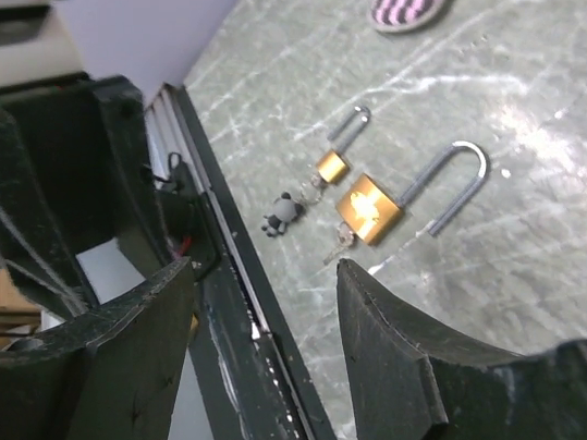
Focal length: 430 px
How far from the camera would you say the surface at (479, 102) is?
about 0.367 m
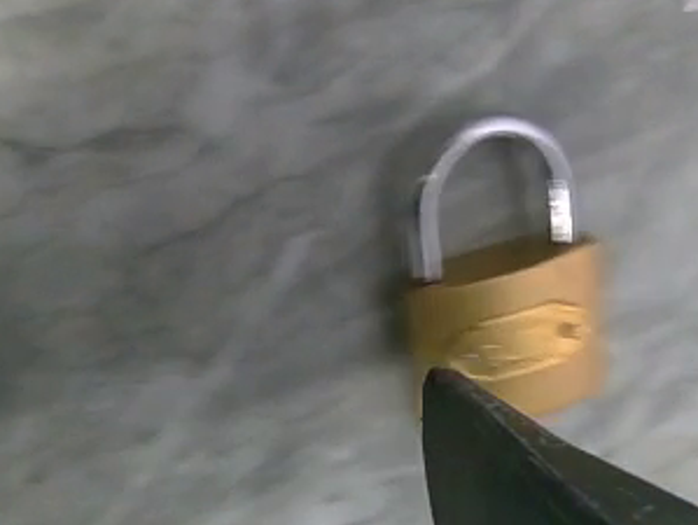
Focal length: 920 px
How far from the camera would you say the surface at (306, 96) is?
about 0.152 m
